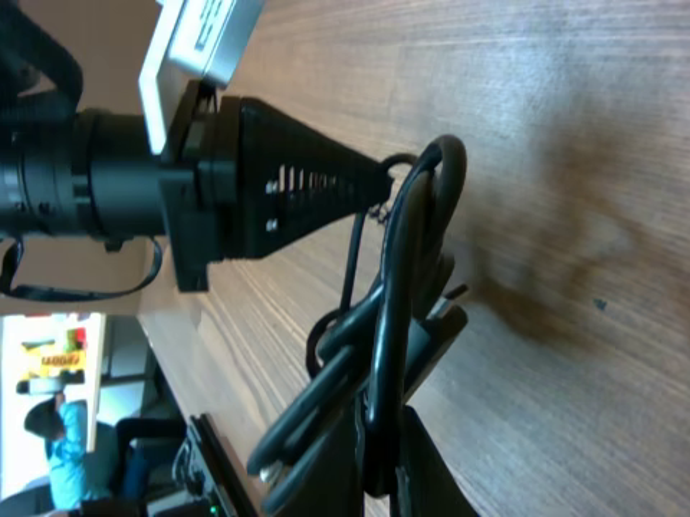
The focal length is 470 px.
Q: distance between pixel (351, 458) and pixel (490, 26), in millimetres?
Around 248mm
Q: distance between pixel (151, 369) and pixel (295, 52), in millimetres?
Around 2205mm
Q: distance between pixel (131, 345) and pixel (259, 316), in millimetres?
Around 2008mm
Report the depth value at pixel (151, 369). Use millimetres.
Around 2312mm
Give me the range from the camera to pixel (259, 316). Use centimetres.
Around 48cm
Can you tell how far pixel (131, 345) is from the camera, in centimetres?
Around 224cm
